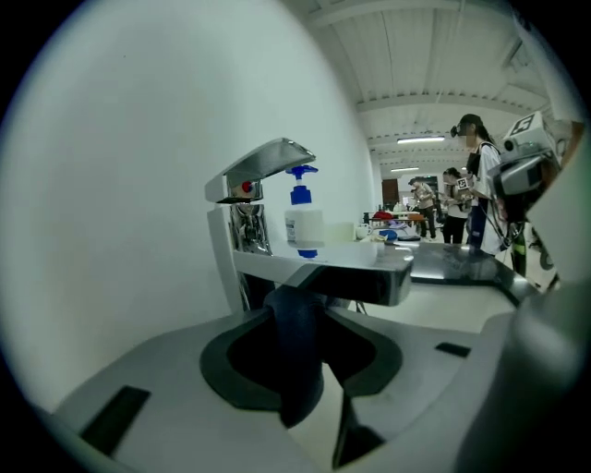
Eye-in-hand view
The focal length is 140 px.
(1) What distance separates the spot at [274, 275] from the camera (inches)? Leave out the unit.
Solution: 3.6
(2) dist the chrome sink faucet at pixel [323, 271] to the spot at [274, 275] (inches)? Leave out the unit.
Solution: 1.5
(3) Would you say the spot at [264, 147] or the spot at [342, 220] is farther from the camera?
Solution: spot at [342, 220]
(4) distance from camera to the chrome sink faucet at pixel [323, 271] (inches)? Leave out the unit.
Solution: 2.8
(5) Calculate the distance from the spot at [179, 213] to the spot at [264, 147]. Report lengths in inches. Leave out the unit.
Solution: 5.4
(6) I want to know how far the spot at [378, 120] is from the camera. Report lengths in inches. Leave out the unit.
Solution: 87.8
